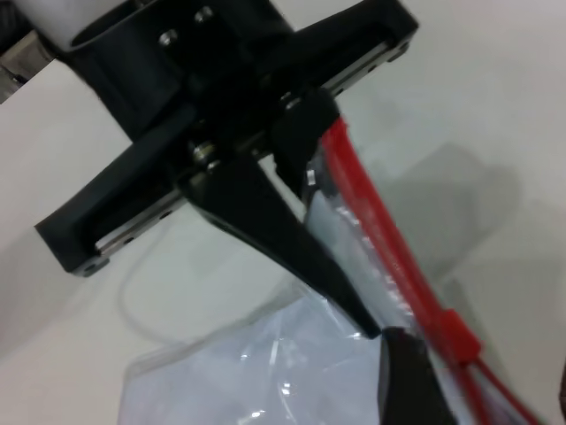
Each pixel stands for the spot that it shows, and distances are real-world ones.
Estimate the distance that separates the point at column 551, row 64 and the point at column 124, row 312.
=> 24.1 cm
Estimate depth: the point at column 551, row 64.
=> 24.6 cm
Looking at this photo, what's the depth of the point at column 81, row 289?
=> 31.4 cm
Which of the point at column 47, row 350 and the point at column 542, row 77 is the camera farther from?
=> the point at column 47, row 350
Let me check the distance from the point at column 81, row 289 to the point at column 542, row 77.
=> 26.4 cm
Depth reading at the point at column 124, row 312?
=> 28.6 cm
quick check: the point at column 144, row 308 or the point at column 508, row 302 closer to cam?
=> the point at column 508, row 302
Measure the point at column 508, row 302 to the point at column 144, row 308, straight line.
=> 17.5 cm
